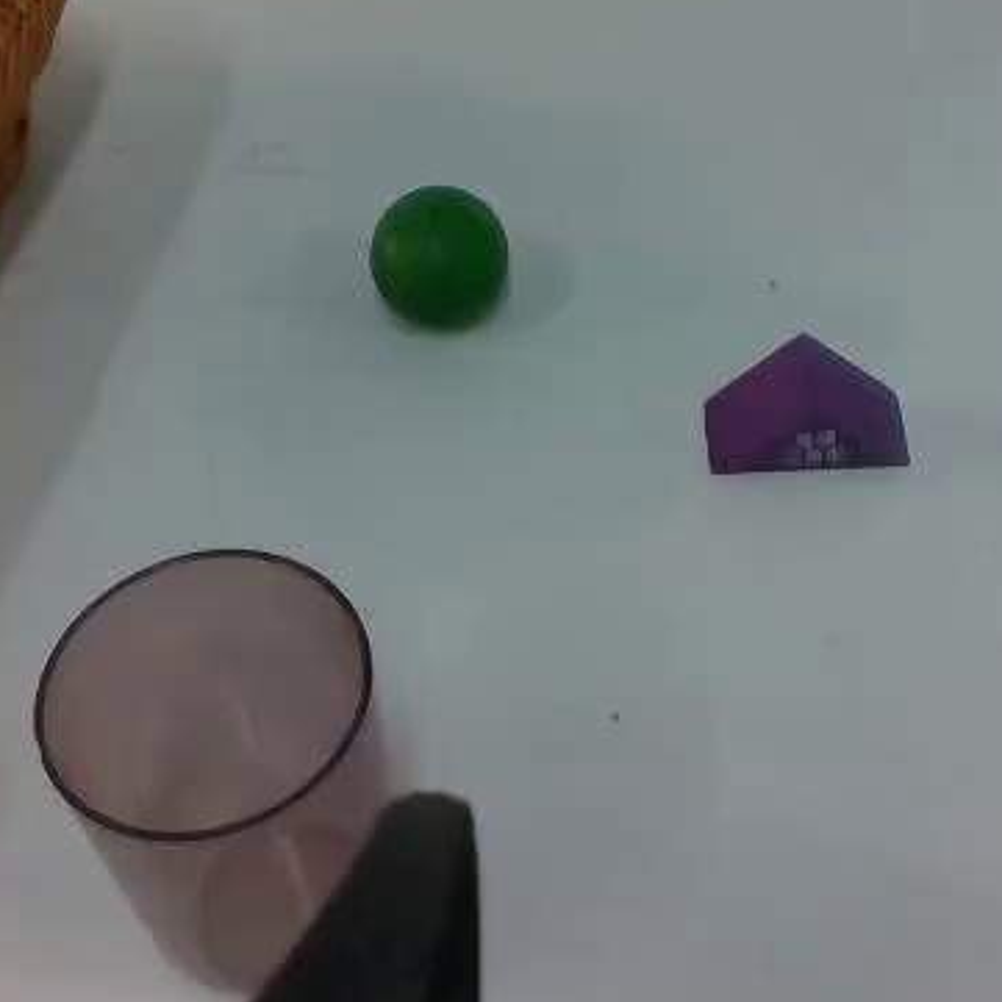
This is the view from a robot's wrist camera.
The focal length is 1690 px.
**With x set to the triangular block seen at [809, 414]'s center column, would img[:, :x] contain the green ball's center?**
yes

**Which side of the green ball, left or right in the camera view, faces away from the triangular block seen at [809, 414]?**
left

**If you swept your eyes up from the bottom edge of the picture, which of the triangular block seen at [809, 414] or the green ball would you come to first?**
the triangular block

